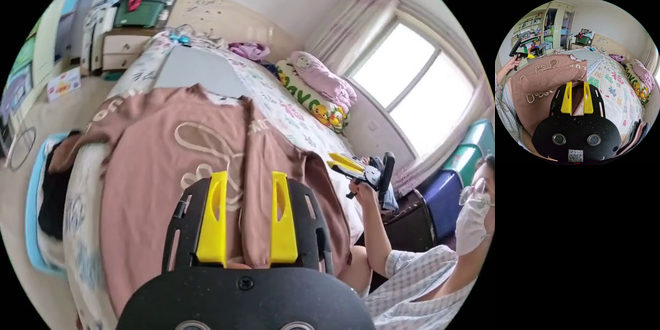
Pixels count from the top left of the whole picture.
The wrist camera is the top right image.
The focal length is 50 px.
> Tell me whether the spot at (552,85) is closer to the camera than the grey board at (584,56).
yes
> Now find how far the grey board at (584,56) is from the spot at (552,95).
78.7 centimetres
> So which is further, the spot at (607,56) or the spot at (552,95)?
the spot at (607,56)
